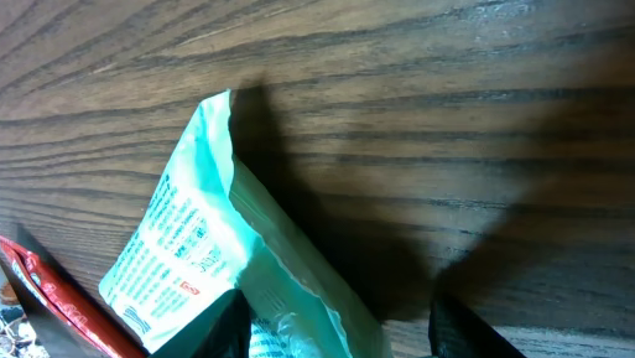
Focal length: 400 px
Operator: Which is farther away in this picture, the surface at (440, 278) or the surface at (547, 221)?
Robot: surface at (440, 278)
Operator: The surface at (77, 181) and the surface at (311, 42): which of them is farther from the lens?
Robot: surface at (77, 181)
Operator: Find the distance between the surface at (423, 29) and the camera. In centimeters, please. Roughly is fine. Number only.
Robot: 7
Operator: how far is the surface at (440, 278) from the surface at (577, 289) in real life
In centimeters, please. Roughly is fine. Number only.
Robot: 3
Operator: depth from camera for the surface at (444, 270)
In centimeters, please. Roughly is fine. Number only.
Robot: 9
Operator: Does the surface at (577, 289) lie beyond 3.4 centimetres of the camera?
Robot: Yes
